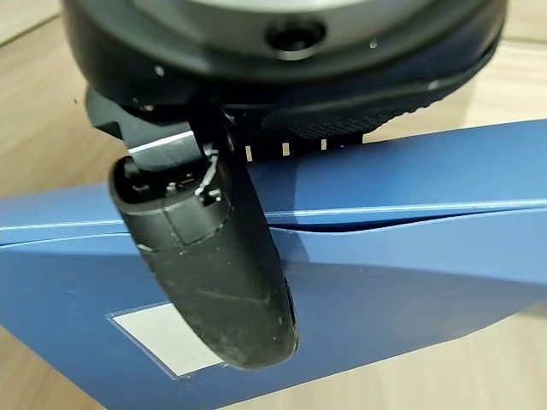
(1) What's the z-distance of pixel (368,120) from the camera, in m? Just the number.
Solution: 0.068
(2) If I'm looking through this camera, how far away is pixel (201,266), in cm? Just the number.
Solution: 6.8
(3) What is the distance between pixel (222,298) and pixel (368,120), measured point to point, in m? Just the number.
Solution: 0.064
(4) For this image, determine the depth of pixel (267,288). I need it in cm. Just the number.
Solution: 7.6
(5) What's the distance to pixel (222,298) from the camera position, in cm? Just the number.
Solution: 7.4
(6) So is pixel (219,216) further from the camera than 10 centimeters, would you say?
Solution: No.
